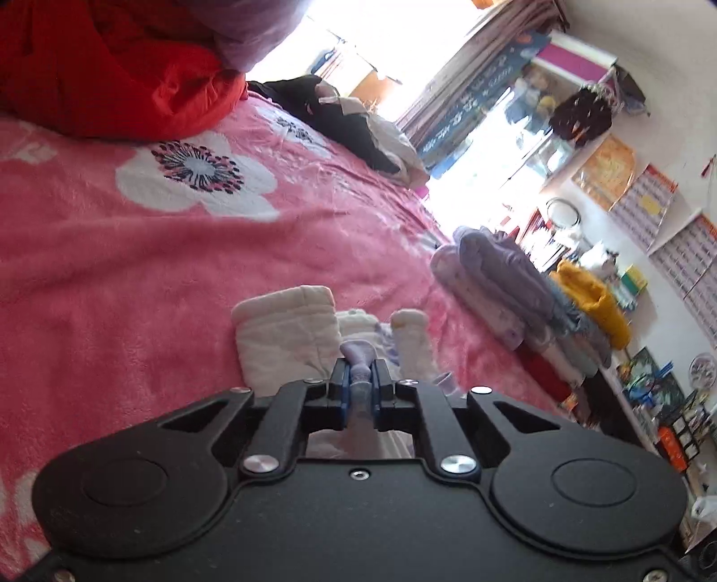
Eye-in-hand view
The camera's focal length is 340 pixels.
[request] Estimate how far from the lens pixel 422,101 is.
[A] 198.0 centimeters [B] 122.7 centimeters
[reply] [A]
[request] Can you see whether pixel 440,126 or pixel 295,72 is farther from the camera?
[A] pixel 440,126 [B] pixel 295,72
[reply] [B]
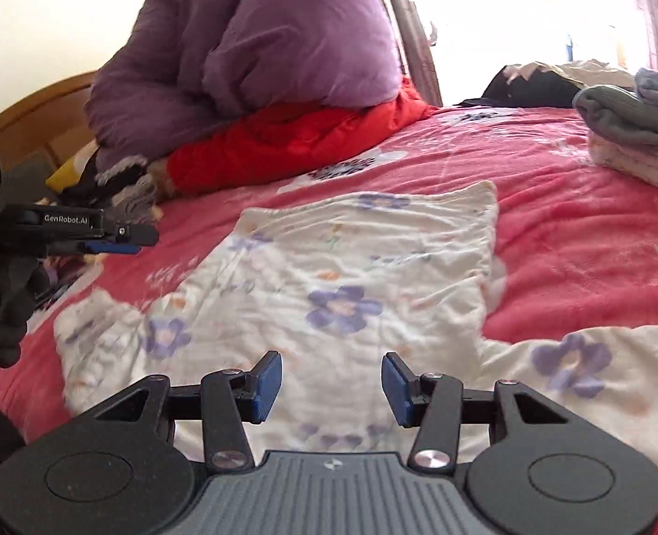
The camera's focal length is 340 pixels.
[request] Estimate how far from the lens pixel 74,101 is.
[A] 57.7 centimeters [B] 99.5 centimeters
[reply] [B]
[request] Can you see whether pixel 90,62 or pixel 366,198 is farther from the camera?
[A] pixel 366,198 [B] pixel 90,62
[reply] [B]
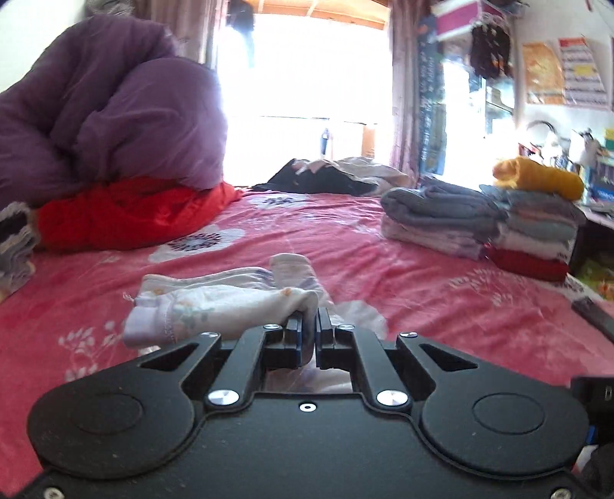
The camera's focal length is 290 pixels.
[request] Estimate how far from the lens pixel 459,341 is.
[A] 20.9 centimeters [B] 30.8 centimeters
[reply] [B]
[request] Can you see whether pixel 343,127 or pixel 346,271 is farther from the camera?
[A] pixel 346,271 [B] pixel 343,127
[reply] [B]
